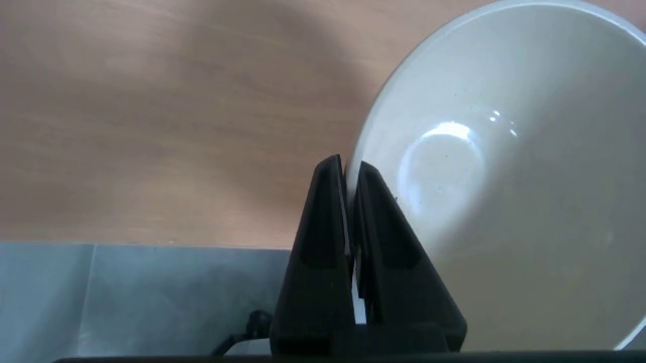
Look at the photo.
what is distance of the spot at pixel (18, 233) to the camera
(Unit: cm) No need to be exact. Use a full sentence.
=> Seen from the camera, the spot at pixel (18, 233) lies at a depth of 14 centimetres.
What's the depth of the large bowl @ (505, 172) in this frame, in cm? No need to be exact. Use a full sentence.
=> From where the picture was taken, the large bowl @ (505, 172) is about 17 centimetres away.
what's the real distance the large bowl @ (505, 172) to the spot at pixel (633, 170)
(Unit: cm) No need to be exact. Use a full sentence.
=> The segment joining the large bowl @ (505, 172) and the spot at pixel (633, 170) has a length of 5 centimetres.
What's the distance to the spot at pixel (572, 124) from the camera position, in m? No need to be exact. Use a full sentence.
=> The camera sees the spot at pixel (572, 124) at a depth of 0.15 metres.
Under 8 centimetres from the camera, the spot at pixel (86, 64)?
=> no
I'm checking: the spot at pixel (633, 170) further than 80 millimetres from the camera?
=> yes
